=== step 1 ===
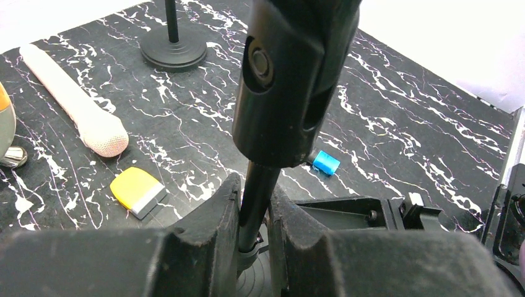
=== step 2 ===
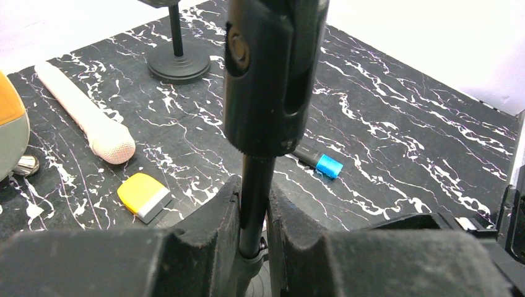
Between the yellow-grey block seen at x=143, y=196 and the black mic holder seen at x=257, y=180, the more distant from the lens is the yellow-grey block.
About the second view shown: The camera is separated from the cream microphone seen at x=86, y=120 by 13.6 inches.
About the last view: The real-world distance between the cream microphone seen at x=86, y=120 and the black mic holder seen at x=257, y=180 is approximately 13.2 inches.
